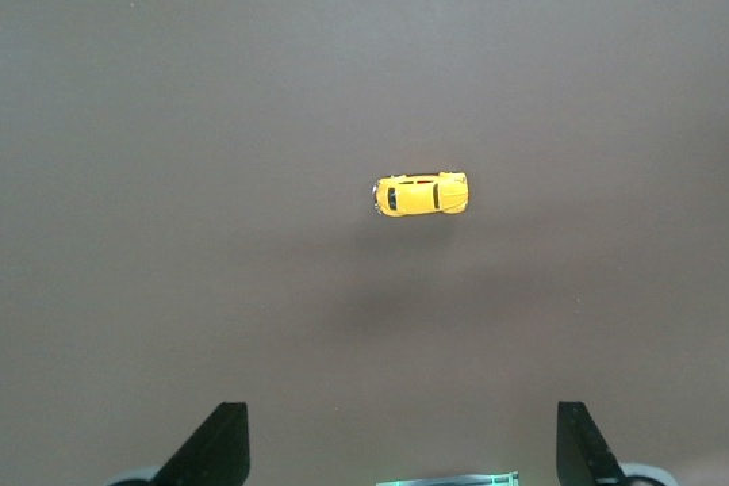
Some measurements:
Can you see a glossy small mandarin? Nope.
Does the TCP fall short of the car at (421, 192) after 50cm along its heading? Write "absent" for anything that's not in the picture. Nope.
